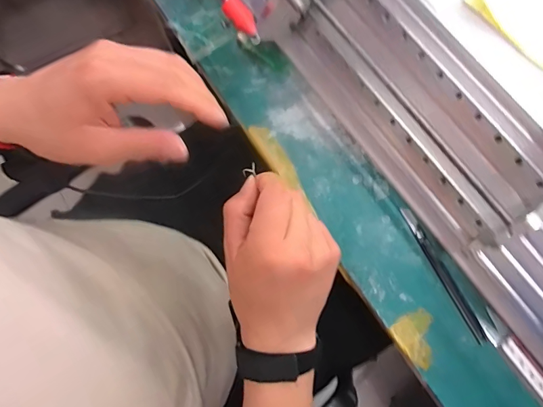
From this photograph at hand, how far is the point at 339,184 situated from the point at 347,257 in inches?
3.25

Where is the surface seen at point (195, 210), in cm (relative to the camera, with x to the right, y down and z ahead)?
(-11.4, 1.1, 61.4)

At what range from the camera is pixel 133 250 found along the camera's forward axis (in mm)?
445

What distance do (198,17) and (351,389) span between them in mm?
536

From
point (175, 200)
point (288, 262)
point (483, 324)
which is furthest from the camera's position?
point (175, 200)

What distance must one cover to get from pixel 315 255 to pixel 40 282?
0.673 ft

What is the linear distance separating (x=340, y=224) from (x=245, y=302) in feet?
0.584

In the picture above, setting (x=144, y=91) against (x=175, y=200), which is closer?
(x=144, y=91)

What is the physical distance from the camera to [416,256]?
0.444 meters

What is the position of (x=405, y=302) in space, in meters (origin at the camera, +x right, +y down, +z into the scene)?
(0.141, 0.104, 0.431)

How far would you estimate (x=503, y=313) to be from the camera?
41.4cm

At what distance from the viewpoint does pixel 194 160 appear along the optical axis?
0.602 metres

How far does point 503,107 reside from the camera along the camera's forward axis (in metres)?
0.360

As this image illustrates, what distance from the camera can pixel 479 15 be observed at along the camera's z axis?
36.5 cm

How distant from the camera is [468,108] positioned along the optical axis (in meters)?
0.358

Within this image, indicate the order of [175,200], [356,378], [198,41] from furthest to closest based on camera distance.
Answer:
[356,378] → [175,200] → [198,41]

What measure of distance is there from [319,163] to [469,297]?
21.7 cm

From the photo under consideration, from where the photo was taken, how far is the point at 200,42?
524 millimetres

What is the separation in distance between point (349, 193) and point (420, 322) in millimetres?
154

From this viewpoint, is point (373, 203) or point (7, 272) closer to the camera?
point (7, 272)

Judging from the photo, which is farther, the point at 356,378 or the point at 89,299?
the point at 356,378

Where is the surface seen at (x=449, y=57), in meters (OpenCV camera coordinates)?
(0.161, -0.132, 0.370)

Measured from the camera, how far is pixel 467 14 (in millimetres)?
370
